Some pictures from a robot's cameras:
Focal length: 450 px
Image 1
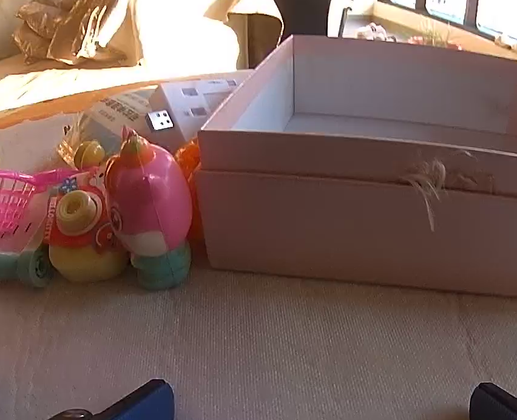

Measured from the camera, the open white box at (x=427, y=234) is 0.169 metres away.
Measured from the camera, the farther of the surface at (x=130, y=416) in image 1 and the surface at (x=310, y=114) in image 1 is the surface at (x=310, y=114) in image 1.
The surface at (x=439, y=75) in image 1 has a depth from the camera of 0.319 metres.
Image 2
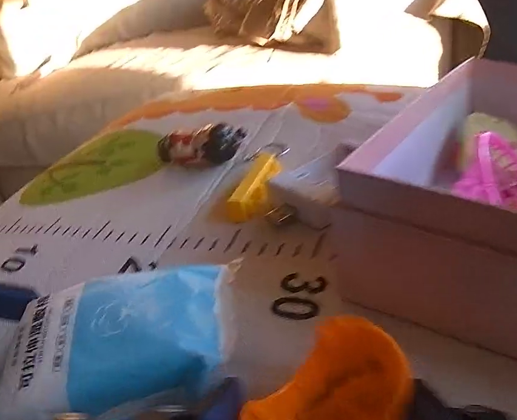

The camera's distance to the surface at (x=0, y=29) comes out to 1.653 metres.
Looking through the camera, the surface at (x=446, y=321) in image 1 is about 0.168 metres away.
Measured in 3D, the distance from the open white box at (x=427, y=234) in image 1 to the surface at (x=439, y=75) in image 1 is 0.202 metres.
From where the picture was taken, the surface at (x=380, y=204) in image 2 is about 0.166 metres away.
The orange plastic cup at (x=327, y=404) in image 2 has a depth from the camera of 0.121 metres.
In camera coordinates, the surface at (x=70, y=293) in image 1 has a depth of 0.201 metres.
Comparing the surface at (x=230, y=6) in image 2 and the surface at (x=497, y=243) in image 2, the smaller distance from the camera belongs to the surface at (x=497, y=243) in image 2.
